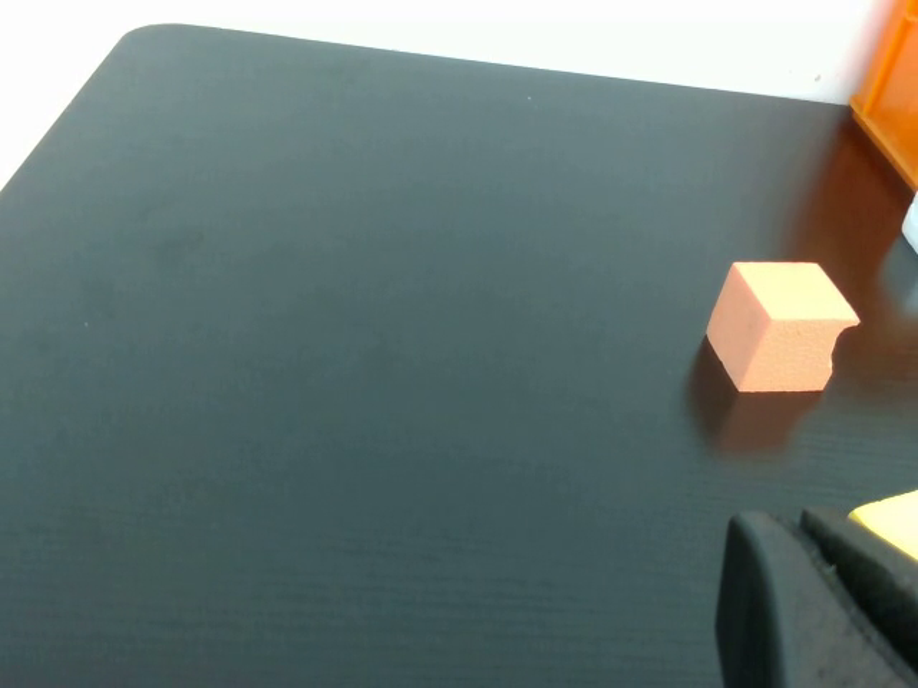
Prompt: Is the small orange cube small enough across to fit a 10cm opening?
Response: yes

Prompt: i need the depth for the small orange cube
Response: 32.5cm

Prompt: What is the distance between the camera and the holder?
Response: 53.3cm

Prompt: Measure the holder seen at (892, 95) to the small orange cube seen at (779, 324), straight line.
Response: 29.5cm

